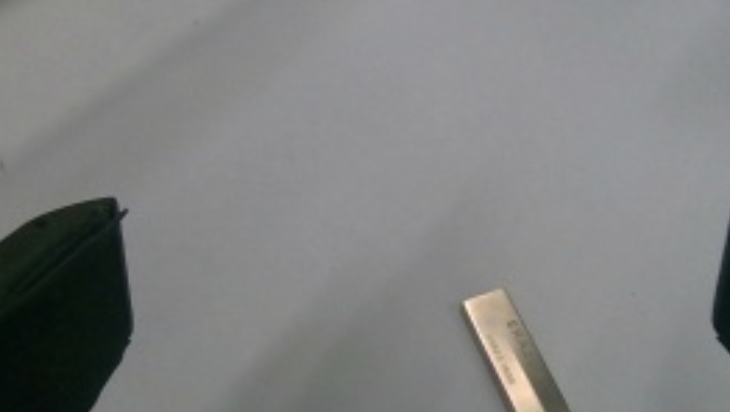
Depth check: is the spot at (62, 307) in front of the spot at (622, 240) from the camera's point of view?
yes
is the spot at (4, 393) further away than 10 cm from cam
no
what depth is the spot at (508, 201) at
17.5 cm
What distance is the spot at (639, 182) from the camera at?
18.2 cm
